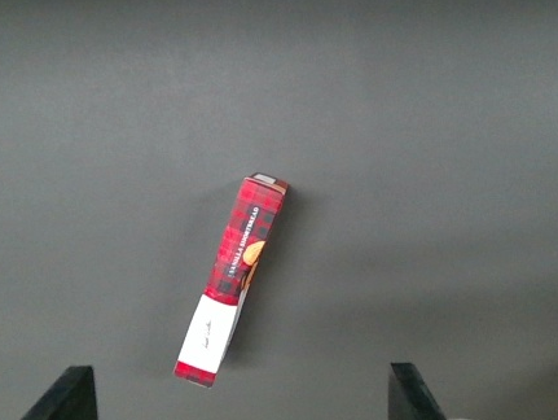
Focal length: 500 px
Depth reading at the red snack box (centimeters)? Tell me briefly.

The z-distance from the camera to the red snack box is 48.4 centimetres.

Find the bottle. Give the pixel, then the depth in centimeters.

The camera can't see the bottle from here.

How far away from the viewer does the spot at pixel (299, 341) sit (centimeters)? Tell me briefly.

In this image, the depth of the spot at pixel (299, 341) is roughly 58.0 centimetres.

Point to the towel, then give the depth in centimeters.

I can't spot any towel.

